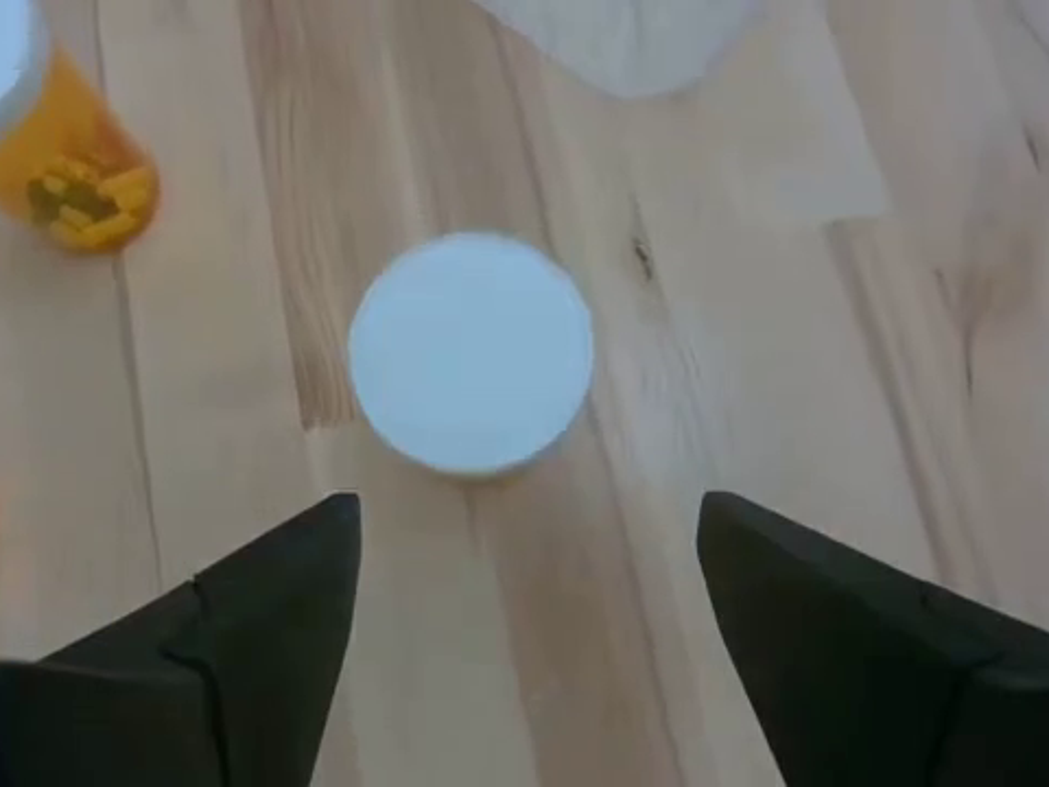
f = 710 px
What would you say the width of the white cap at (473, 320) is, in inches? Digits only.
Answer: 1.7
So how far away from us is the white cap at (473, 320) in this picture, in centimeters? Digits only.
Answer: 13.0
